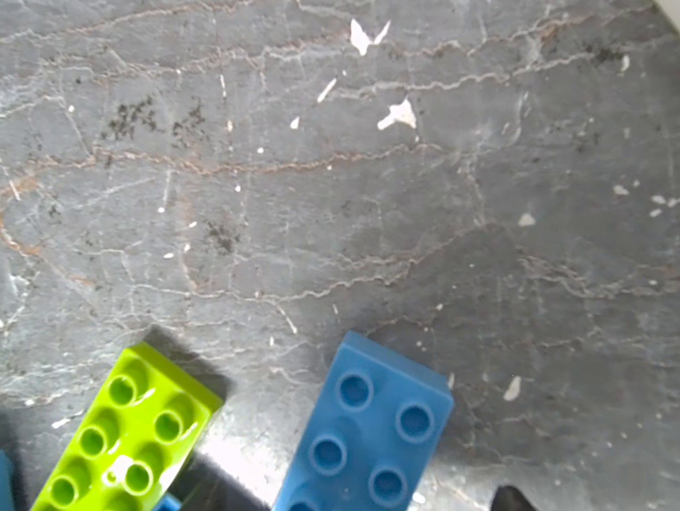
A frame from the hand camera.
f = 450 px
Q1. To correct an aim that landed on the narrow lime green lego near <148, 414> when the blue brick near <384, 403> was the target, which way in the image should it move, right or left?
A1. right

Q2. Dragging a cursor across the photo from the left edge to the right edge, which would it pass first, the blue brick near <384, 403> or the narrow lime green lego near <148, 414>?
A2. the narrow lime green lego

